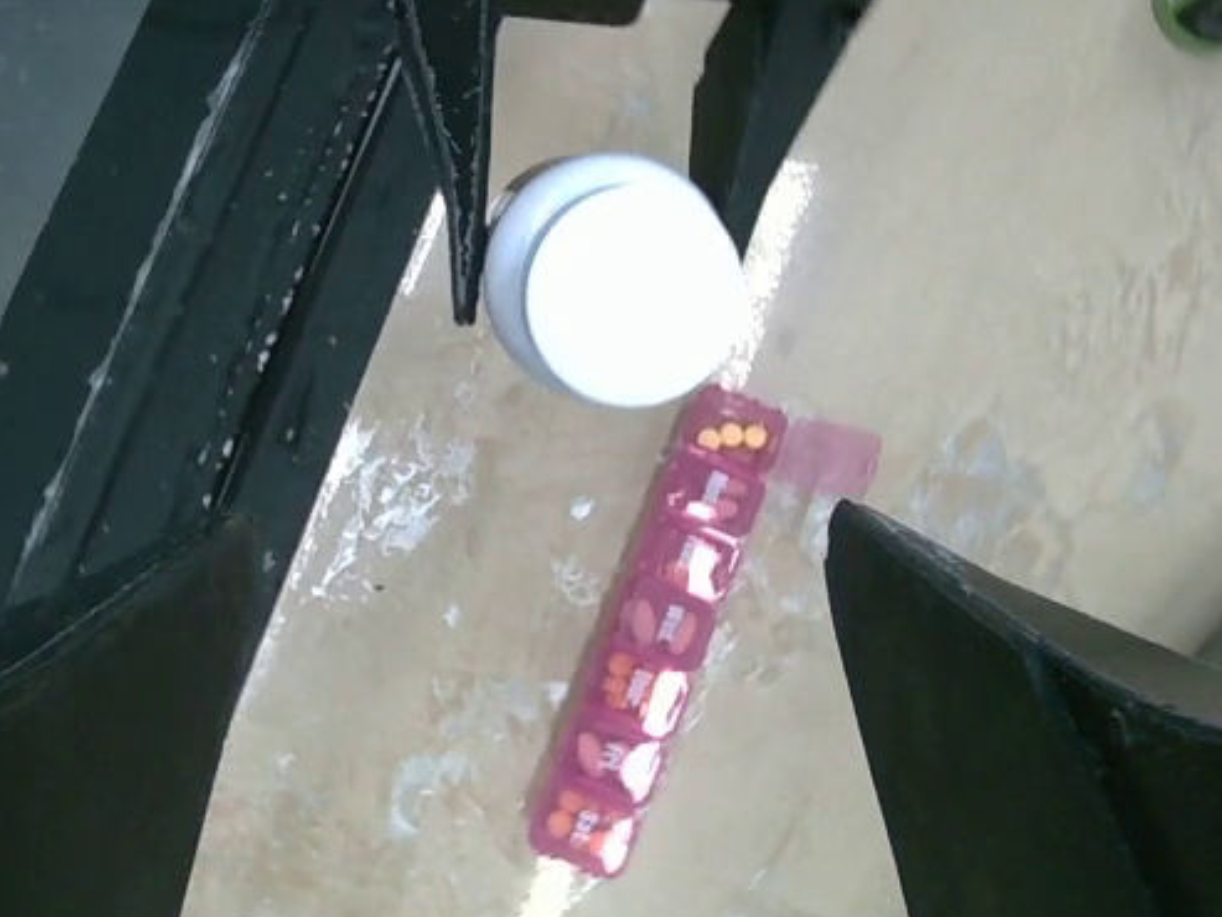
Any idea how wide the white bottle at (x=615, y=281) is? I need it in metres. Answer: It's about 0.050 metres across.
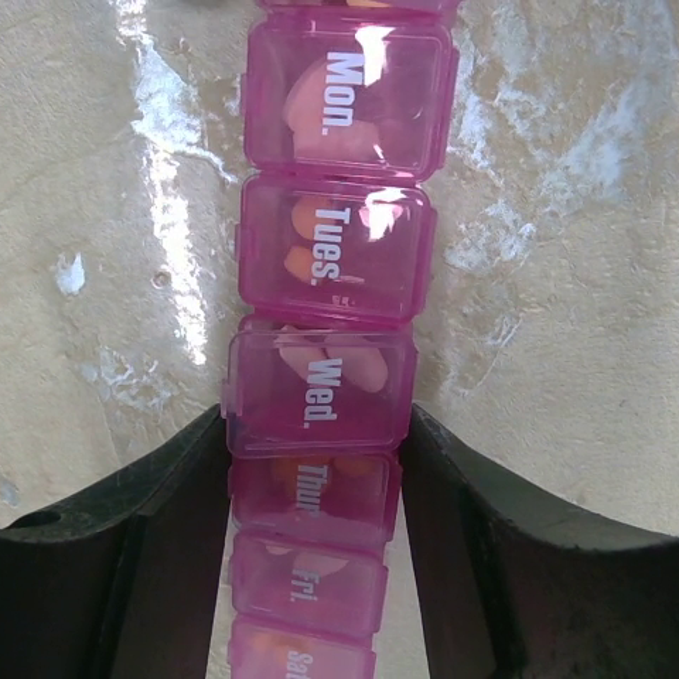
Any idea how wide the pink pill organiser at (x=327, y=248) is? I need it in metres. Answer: It's about 0.027 metres across.
